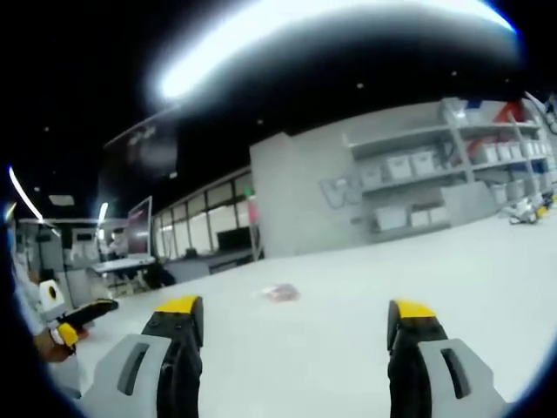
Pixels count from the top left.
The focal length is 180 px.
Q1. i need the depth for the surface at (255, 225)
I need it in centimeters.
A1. 294.0 cm.

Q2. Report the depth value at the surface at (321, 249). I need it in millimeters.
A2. Maybe 2767 mm.

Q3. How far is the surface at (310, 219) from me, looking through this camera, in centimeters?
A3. Its depth is about 286.2 cm.

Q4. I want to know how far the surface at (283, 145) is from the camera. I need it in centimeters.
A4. Somewhere near 296.4 cm.

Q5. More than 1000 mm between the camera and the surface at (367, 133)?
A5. yes

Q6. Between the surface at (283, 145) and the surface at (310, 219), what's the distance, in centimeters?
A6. Roughly 131.4 cm in a straight line.

